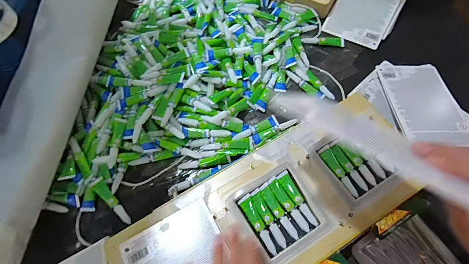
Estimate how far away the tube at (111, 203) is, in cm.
42.8
